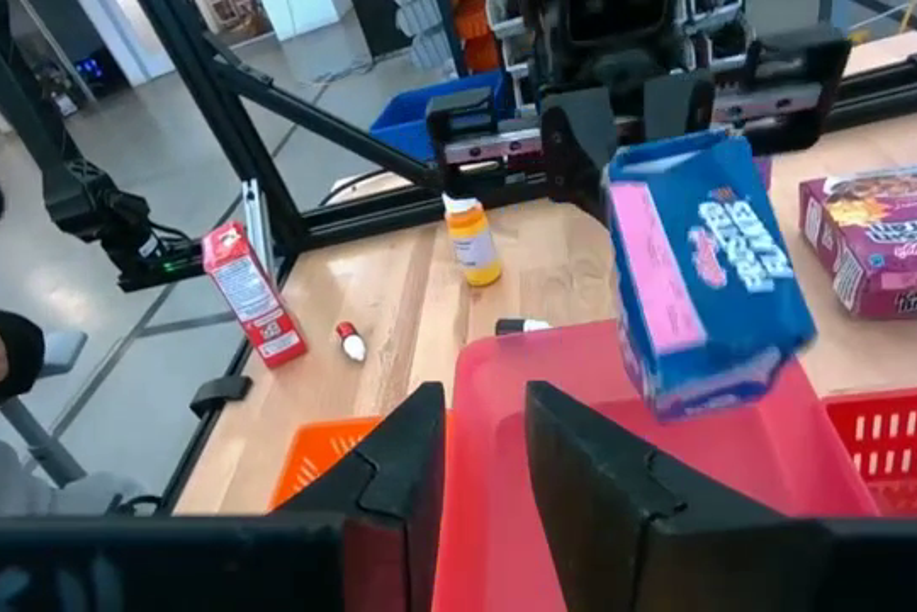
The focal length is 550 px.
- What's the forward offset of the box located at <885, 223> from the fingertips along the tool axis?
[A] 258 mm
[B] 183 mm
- [A]
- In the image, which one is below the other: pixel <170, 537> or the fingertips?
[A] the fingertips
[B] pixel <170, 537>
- [B]
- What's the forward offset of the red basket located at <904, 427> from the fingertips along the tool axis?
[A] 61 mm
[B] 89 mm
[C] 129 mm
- [C]
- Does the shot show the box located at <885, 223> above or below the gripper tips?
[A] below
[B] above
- [B]
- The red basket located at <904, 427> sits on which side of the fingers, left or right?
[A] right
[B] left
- [A]
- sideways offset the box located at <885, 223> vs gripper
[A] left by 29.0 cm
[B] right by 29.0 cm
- [B]
